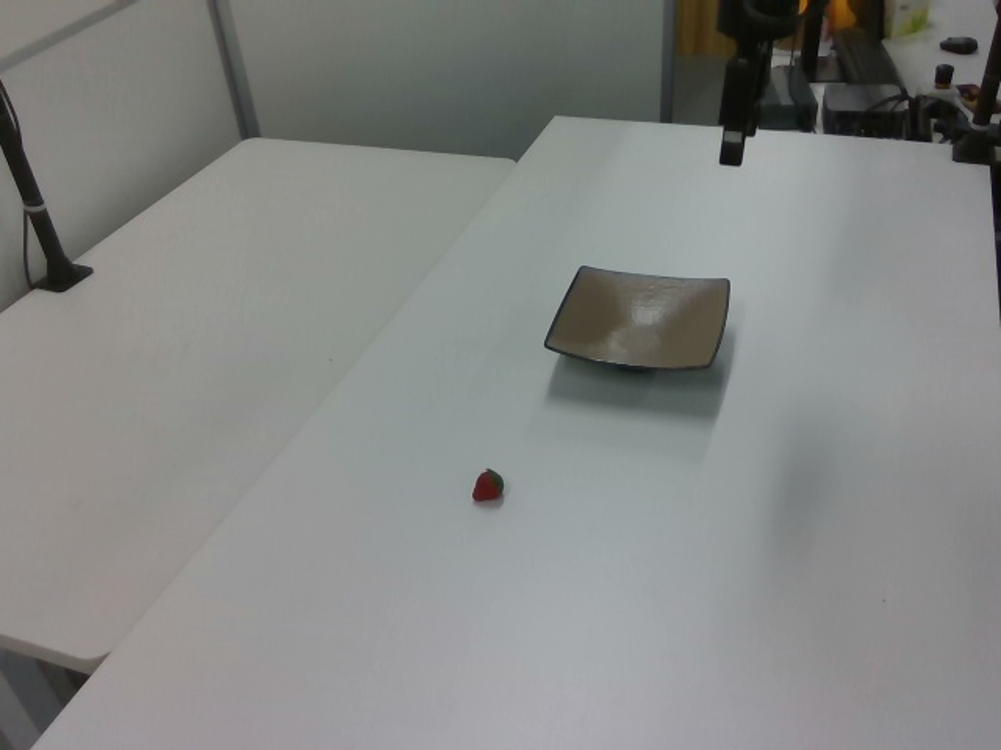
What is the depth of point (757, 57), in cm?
88.8
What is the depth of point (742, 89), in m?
0.874
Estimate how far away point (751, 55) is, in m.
0.888
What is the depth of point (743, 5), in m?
0.869
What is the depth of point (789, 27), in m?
0.881
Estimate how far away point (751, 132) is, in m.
1.004
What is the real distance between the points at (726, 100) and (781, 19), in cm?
8.6
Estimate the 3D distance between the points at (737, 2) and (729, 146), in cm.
12.9
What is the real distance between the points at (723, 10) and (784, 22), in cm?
5.7
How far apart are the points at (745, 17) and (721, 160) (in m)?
0.132
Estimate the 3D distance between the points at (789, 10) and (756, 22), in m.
0.031
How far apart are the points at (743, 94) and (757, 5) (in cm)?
7.9
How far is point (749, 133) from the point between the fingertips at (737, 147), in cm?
4.4
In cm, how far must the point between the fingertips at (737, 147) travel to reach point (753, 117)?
4.8
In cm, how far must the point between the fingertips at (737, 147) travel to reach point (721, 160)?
5.0
